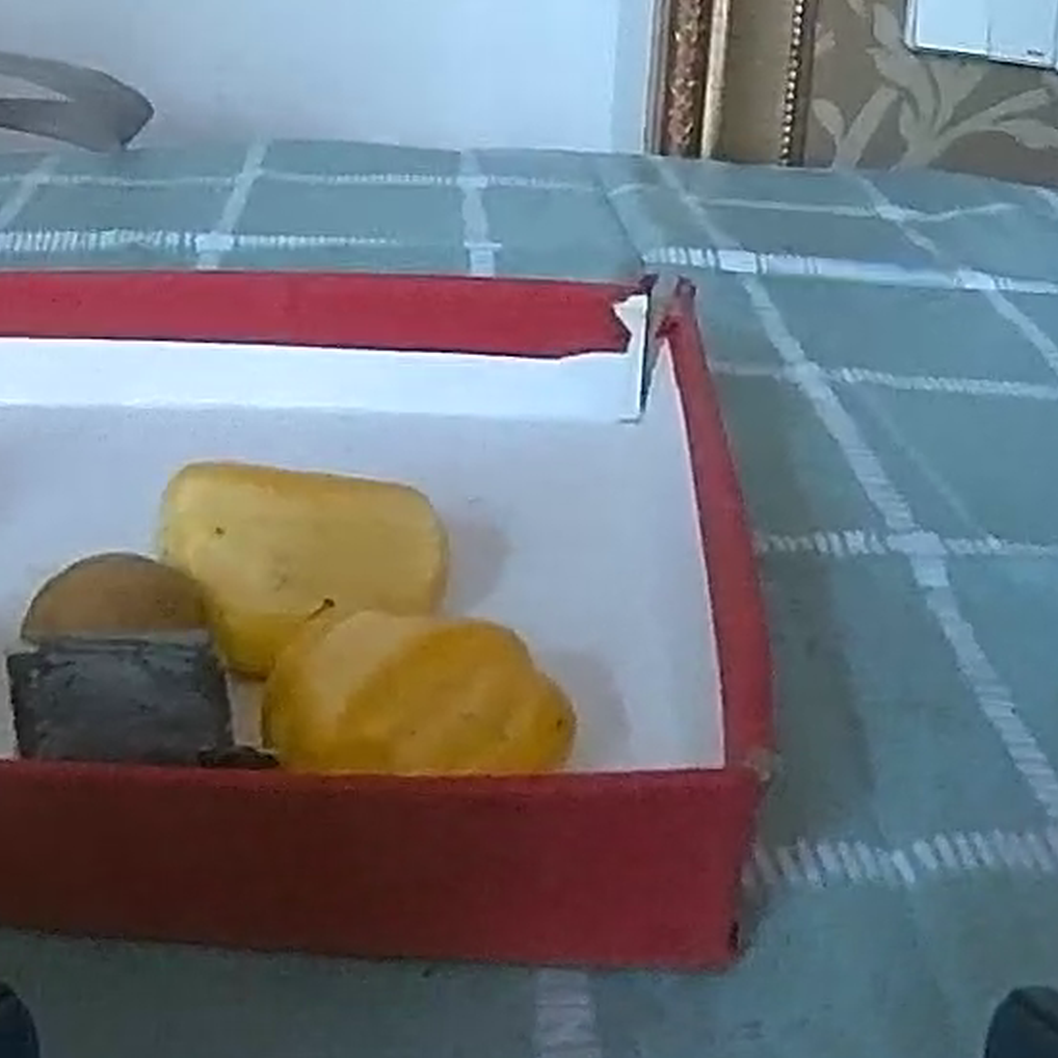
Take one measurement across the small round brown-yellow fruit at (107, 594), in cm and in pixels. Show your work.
Real span ≈ 2.9 cm
Opposite edges: (31, 600), (202, 588)
Span in pixels = √((202 - 31)² + (600 - 588)²) = 171 px
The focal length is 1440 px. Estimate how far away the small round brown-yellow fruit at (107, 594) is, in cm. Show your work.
Distance from the camera = focal length × real span / span in pixels = 1440 × 2.9 / 171 = 24.4 cm
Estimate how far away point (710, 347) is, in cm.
42.0
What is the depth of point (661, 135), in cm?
70.6
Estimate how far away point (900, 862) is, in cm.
22.2
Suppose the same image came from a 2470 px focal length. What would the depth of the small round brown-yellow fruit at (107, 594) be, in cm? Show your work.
Distance from the camera = focal length × real span / span in pixels = 2470 × 2.9 / 171 = 41.9 cm
